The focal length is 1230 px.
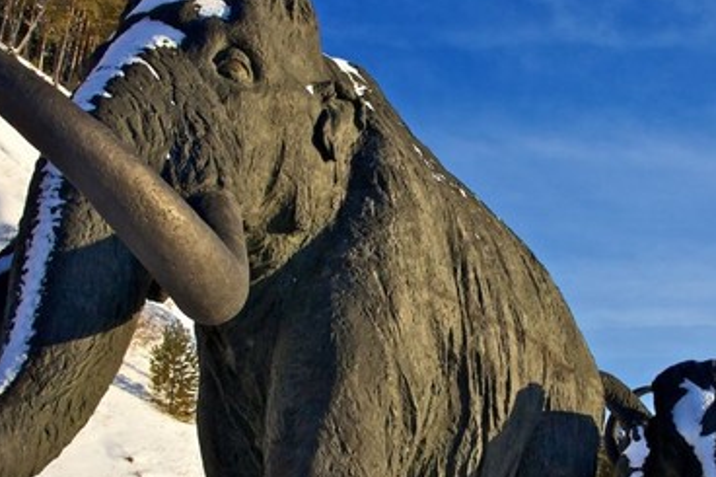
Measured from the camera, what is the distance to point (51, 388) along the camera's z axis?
359 cm

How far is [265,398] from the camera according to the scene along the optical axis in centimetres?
470

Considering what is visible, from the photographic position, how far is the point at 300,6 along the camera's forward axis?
4870mm

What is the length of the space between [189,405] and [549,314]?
1966 cm

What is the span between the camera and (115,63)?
4.29m

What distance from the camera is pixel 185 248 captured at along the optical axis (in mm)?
3512

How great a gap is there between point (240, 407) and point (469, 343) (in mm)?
1011

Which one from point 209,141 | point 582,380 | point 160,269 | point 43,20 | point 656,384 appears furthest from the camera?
point 43,20

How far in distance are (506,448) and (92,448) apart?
1675 centimetres

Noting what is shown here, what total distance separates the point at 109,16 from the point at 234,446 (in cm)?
4724

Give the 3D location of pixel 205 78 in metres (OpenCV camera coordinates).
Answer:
(-0.53, -0.56, 4.40)

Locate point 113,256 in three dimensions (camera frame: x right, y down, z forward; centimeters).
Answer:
(-75, 6, 386)

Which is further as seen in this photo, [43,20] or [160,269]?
[43,20]

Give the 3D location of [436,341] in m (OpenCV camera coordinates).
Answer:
(0.32, 0.42, 4.95)

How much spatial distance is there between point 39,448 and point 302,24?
2061 millimetres

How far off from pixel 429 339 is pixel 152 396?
21.0 metres

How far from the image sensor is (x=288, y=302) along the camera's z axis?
4.57m

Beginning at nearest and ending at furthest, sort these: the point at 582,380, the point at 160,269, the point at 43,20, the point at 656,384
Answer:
the point at 160,269
the point at 582,380
the point at 656,384
the point at 43,20

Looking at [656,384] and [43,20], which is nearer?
[656,384]

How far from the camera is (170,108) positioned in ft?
13.9

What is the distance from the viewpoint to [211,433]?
16.8 feet

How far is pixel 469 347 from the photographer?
517 centimetres
